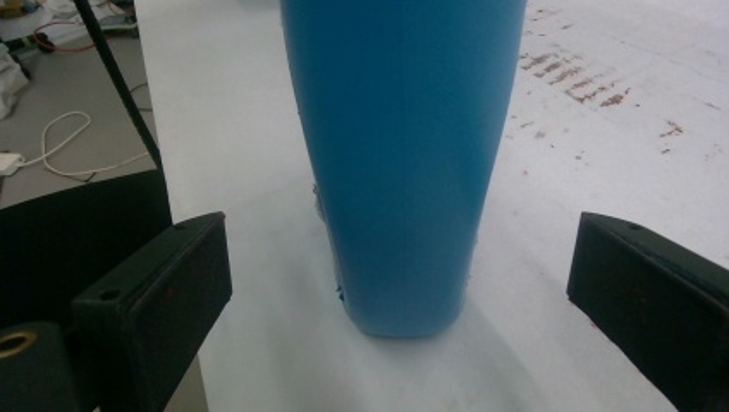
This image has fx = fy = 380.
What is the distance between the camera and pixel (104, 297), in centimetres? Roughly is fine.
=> 6 centimetres
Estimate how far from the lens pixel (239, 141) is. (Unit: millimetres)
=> 269 millimetres
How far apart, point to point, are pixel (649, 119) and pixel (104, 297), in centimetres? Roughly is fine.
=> 30 centimetres
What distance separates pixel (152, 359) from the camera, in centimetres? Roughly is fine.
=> 6 centimetres
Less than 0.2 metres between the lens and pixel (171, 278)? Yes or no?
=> yes
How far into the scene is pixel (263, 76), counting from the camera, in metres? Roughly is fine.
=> 0.33 metres
